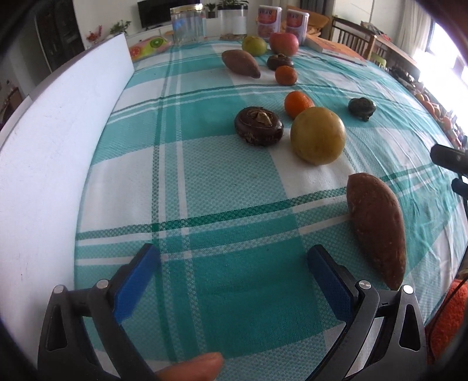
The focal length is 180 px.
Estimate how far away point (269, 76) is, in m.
0.232
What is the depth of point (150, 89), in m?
0.219
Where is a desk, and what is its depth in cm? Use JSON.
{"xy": [205, 182], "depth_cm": 13.7}
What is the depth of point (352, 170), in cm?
14.1
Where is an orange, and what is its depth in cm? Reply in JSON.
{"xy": [298, 103], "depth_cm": 15.7}
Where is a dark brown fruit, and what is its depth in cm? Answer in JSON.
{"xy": [259, 126], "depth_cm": 14.3}
